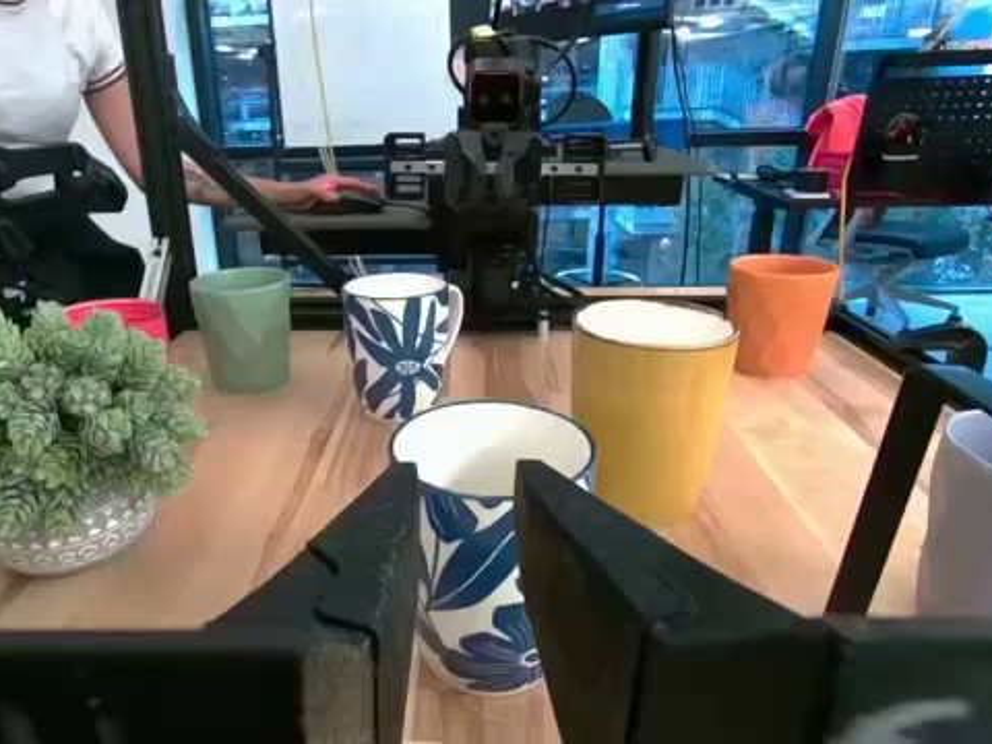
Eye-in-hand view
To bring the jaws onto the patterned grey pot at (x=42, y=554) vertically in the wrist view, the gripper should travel 6 inches down.
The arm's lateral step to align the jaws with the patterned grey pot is 8 inches left.
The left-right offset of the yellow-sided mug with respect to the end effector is 5 inches right.
